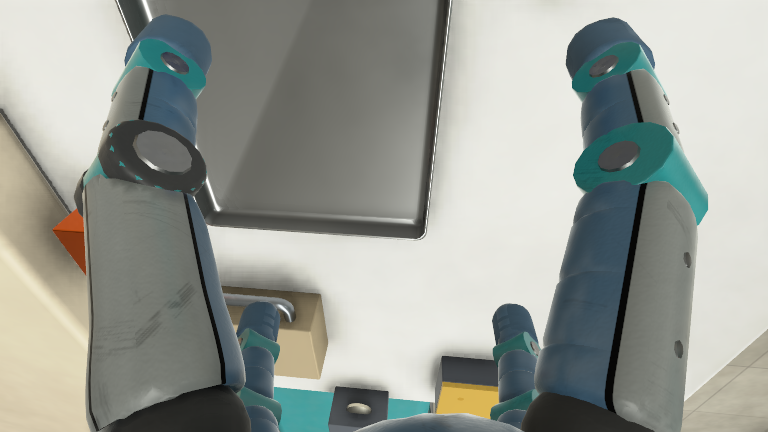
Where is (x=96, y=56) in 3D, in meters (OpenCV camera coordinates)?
(-0.206, -0.114, 0.269)

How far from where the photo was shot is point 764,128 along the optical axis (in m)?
0.258

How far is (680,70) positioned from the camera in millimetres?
239

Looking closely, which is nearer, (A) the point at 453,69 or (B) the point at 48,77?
(A) the point at 453,69

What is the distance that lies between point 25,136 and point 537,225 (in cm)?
44.7

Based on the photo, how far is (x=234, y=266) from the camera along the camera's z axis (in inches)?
15.87

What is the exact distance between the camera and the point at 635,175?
5.5 cm

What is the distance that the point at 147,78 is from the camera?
7.0 centimetres

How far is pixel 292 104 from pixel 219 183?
108 millimetres

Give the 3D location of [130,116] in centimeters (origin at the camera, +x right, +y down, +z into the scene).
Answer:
(-4.2, -1.7, 6.2)

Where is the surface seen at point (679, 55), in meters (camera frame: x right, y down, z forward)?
(0.184, -0.100, 0.234)

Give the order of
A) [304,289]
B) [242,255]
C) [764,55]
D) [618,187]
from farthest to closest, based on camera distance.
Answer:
1. [304,289]
2. [242,255]
3. [764,55]
4. [618,187]

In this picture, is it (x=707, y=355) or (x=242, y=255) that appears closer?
(x=242, y=255)

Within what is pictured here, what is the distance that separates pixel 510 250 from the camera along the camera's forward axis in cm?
35.2

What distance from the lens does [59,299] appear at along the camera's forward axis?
1.192ft

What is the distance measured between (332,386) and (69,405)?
0.358 meters

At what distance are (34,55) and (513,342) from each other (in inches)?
14.50

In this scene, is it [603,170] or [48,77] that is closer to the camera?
[603,170]

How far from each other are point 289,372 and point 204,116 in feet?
0.989

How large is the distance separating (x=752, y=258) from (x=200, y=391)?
0.451m

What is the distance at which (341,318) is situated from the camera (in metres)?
0.446

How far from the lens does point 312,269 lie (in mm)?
395

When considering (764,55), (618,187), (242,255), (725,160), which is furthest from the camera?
(242,255)
